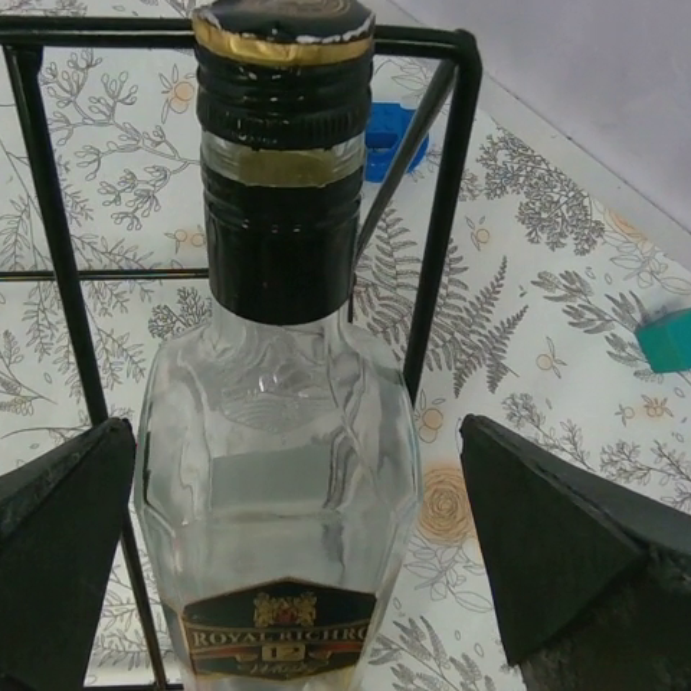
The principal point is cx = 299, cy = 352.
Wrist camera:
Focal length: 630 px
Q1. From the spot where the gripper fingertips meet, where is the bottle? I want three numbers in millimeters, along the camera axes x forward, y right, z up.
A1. (-18, -4, -5)

